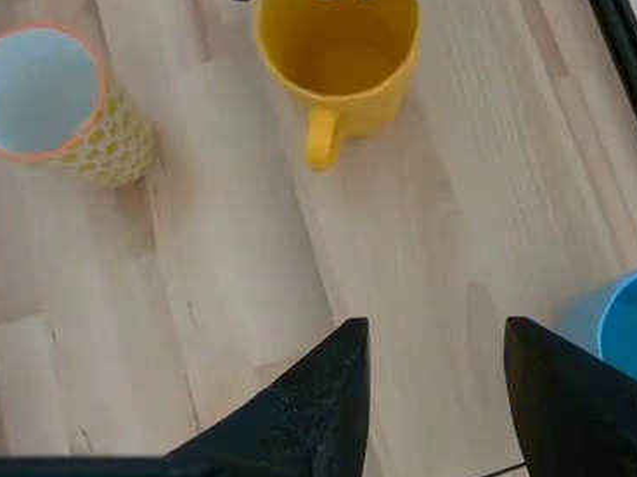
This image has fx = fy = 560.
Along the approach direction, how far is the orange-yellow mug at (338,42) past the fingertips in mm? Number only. 307
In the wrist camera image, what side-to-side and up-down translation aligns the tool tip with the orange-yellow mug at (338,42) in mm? 46 left; 50 up
